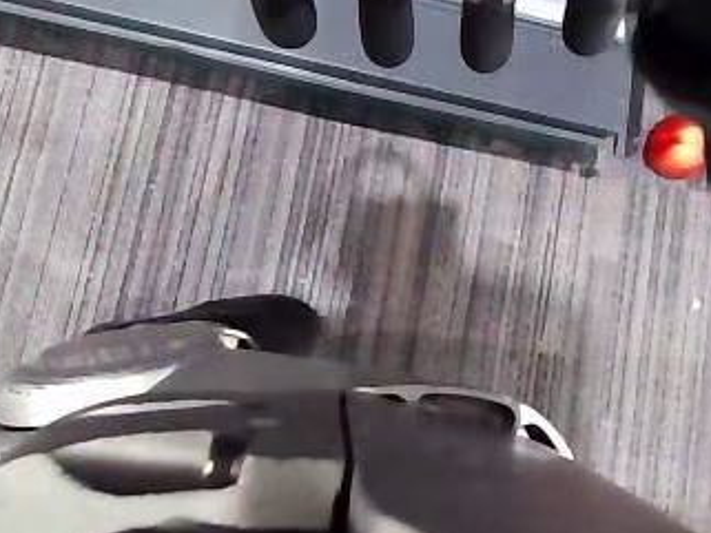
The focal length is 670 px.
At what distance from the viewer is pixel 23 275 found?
1.889ft

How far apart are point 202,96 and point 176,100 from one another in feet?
0.070

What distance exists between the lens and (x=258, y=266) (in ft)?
1.908

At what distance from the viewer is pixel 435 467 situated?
0.113m

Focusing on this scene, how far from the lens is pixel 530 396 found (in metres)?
0.582

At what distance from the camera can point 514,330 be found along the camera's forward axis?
1.917ft

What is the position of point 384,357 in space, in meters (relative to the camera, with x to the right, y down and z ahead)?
(0.026, 0.076, 0.581)

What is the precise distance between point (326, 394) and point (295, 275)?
0.436m

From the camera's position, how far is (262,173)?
0.585 m

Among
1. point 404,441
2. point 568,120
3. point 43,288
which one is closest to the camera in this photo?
point 404,441

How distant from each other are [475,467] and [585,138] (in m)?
0.408

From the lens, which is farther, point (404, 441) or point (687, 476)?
point (687, 476)

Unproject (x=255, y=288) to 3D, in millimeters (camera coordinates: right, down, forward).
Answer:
(-80, 17, 581)

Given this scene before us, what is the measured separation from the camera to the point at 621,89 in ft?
1.518

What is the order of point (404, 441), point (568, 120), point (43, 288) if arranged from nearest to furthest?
point (404, 441), point (568, 120), point (43, 288)

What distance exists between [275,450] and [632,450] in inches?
21.38

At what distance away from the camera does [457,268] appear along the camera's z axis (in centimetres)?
58.6

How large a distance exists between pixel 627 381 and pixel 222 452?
53.5 cm

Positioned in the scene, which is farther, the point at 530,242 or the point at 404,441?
the point at 530,242

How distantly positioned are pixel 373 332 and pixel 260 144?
7.35 inches

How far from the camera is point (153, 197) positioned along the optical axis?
0.581m

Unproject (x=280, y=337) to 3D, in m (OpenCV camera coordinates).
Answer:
(-0.056, 0.054, 0.546)

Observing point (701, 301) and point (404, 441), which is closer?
point (404, 441)
